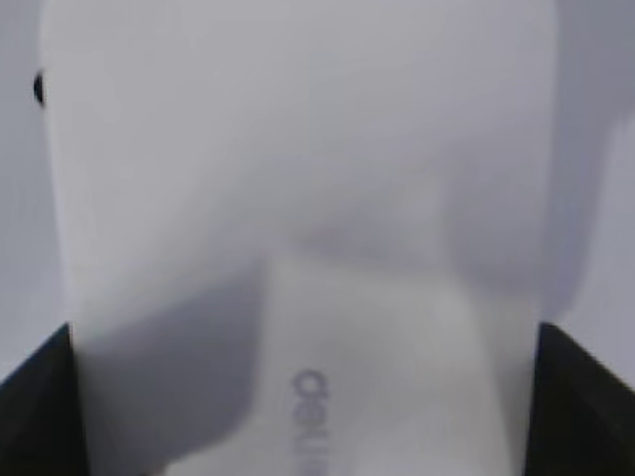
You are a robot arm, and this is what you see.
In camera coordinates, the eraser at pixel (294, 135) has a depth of 10cm.
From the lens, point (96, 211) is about 10cm away.
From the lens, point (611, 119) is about 17cm away.
